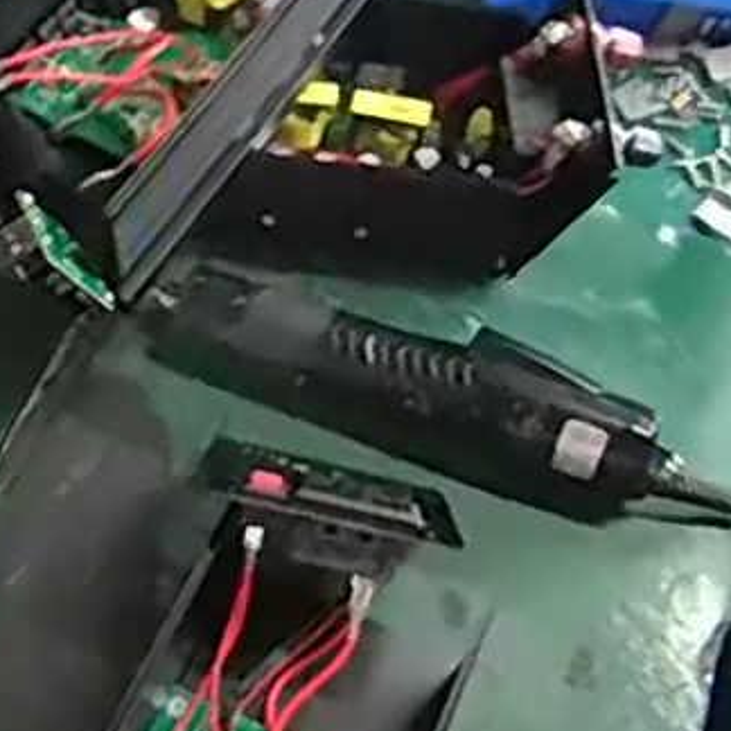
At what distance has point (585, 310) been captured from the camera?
570 millimetres

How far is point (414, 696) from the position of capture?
1.614 feet

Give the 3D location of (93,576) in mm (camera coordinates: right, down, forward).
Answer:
(-104, 80, 503)

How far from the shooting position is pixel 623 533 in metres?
0.521

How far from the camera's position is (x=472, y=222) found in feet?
1.868

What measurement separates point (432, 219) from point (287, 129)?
7.4 cm

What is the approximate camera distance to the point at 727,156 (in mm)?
621

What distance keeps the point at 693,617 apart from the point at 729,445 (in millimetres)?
73

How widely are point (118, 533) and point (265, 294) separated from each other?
4.37 inches

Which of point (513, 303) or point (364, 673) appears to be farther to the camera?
point (513, 303)

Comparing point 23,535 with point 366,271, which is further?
point 366,271

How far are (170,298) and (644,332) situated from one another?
0.199m

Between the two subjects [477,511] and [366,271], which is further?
[366,271]

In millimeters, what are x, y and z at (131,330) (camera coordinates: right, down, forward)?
(-100, -15, 562)

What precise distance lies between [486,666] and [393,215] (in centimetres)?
19.5

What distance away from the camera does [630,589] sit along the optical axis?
510 millimetres

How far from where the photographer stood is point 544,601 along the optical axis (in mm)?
503

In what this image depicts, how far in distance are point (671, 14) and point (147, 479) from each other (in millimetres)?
348

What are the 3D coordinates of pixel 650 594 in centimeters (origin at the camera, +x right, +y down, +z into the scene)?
(10.8, 8.7, 51.0)

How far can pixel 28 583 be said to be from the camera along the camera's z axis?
1.643 ft

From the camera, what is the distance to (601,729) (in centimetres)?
48.2
